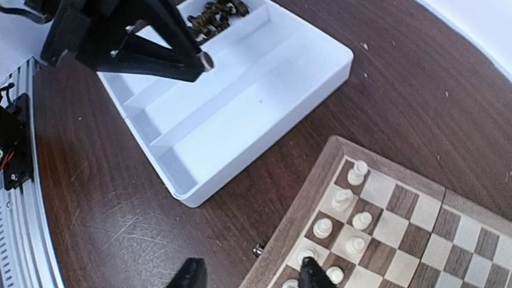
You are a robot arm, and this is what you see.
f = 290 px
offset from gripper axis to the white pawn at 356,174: right by 0.10 m, down by 0.06 m
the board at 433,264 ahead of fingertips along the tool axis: 0.08 m
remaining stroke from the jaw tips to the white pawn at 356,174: 0.15 m
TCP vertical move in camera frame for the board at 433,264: down
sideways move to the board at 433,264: right by 0.18 m
